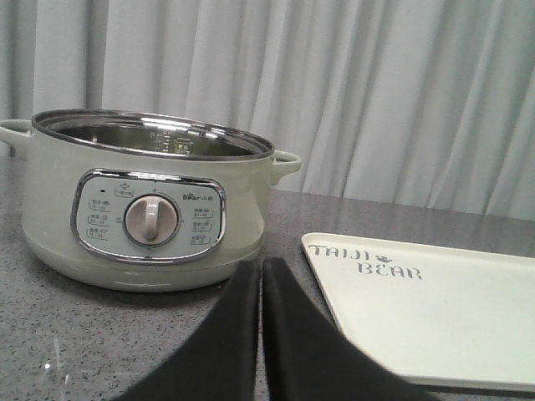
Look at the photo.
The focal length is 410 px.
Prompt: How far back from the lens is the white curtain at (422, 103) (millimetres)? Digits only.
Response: 799

